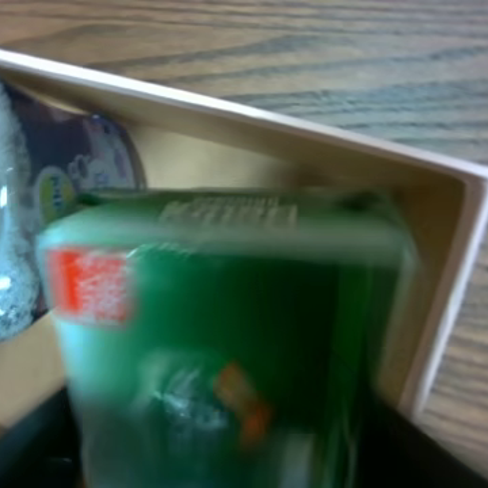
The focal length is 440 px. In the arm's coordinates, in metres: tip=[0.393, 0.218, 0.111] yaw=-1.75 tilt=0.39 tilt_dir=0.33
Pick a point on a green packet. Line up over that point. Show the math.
Green packet: pixel (227, 339)
Where the gripper would land: (207, 403)
Offset right in the picture ≈ 0.009 m
Offset up in the picture ≈ 0.024 m
Picture right, in the arm's axes = (cos(yaw), sin(yaw)) = (cos(-1.75), sin(-1.75)) = (-0.178, -0.984)
Picture up, in the arm's axes = (-sin(yaw), cos(yaw)) = (0.984, -0.178)
Move = offset right × picture right + offset up × picture up = 0.009 × (-0.178, -0.984) + 0.024 × (0.984, -0.178) = (0.022, -0.013) m
Goal = tip + move = (0.393, 0.218) + (0.022, -0.013) = (0.415, 0.205) m
Distance to move = √(0.022² + (-0.013)²) = 0.026 m
Already lined up (within 0.02 m)? 0.026 ≥ 0.02, so no
